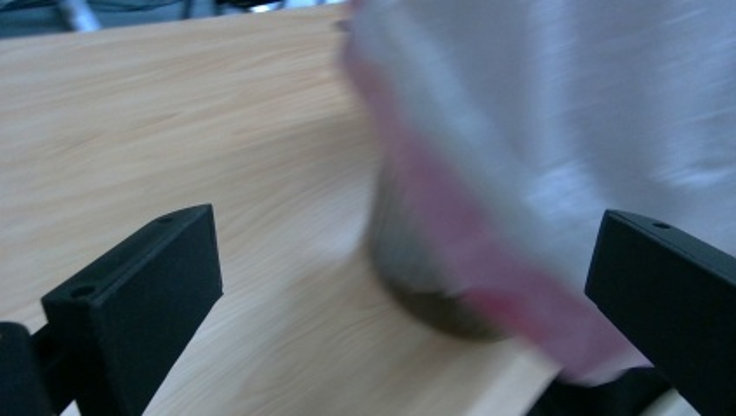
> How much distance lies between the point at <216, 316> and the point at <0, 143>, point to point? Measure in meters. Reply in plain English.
Somewhere around 0.254 m.
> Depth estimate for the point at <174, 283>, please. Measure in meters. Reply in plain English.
It's about 0.069 m away.
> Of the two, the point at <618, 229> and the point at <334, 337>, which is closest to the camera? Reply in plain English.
It looks like the point at <618, 229> is nearer.
